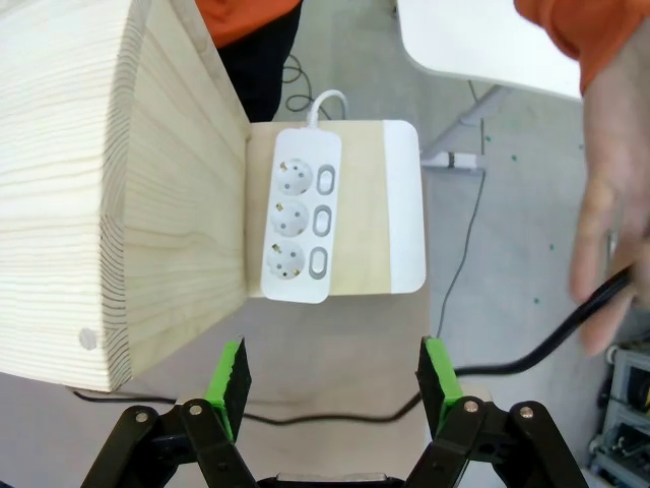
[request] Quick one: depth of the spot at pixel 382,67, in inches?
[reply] 55.8 in
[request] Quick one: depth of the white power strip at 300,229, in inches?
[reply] 14.4 in
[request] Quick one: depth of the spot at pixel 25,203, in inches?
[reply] 4.3 in
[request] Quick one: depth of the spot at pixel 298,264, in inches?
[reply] 14.3 in
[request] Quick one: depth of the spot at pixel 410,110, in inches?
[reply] 55.6 in
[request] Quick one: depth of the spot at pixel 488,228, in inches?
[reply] 55.5 in
